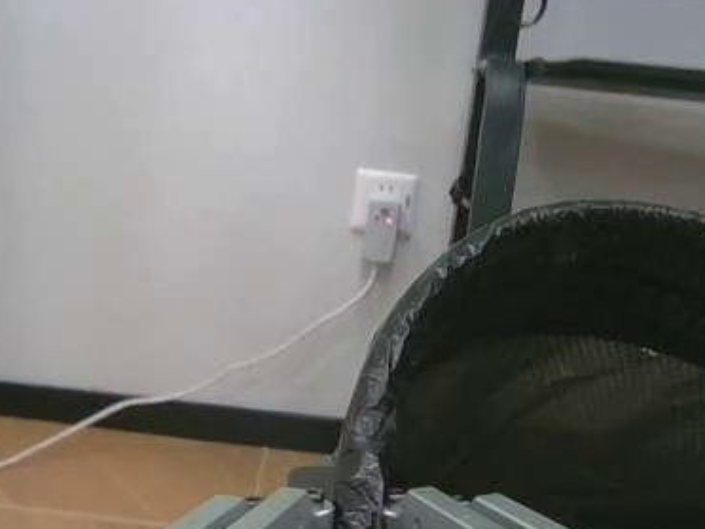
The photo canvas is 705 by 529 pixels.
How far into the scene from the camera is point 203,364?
1.10 m

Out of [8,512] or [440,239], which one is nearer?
[8,512]

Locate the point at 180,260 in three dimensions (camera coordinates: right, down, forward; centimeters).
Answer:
(-24.7, -0.4, 106.7)

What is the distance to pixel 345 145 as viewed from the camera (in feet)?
3.38

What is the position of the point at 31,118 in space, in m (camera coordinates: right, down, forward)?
(-0.445, -0.202, 1.020)

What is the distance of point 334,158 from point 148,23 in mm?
304

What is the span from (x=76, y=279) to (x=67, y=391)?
7.00 inches

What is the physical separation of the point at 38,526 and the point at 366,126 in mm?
663

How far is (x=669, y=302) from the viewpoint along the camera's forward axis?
264mm

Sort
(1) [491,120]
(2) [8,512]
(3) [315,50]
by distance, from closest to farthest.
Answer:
(1) [491,120]
(2) [8,512]
(3) [315,50]

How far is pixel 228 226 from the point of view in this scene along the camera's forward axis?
3.464 ft

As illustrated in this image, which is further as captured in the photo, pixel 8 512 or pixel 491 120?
pixel 8 512

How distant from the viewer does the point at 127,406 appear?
3.522 feet

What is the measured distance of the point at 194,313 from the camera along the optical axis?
1.09 meters

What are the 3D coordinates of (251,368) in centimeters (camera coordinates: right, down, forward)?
(-15.2, 15.8, 110.7)

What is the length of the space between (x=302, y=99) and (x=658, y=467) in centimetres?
82.4

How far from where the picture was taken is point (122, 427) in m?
1.12

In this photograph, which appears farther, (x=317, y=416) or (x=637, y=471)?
(x=317, y=416)

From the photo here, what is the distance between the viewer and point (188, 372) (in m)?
1.11

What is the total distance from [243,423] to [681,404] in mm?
915

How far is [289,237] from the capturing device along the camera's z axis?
1.06m

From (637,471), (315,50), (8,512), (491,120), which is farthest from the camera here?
(315,50)

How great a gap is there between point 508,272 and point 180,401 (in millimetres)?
942
